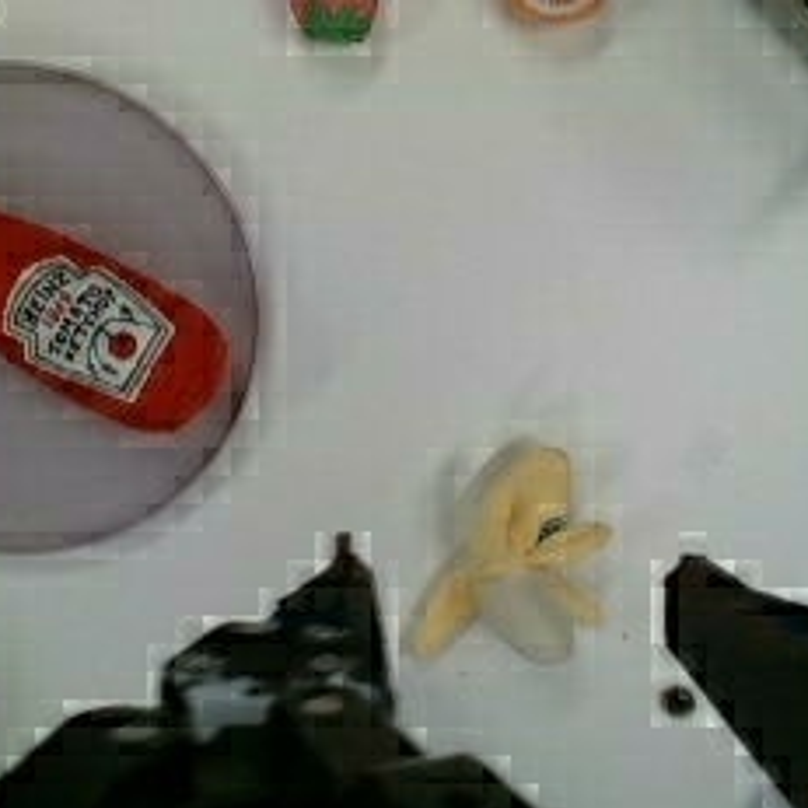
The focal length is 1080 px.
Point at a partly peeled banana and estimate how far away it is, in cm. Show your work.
Position in the image: (519, 554)
Edge pixels: (461, 540), (598, 609)
Size in the image = sqrt((598 - 461)**2 + (609 - 540)**2) = 153 px
Physical size ~ 7.8 cm
Distance from the camera = focal length * physical size / size in the image = 1080 * 7.8 / 153 = 55.1 cm
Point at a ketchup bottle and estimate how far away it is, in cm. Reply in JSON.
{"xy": [26, 316], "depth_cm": 49.8}
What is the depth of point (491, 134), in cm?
58.0
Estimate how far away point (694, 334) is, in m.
0.57
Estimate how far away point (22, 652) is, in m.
0.56
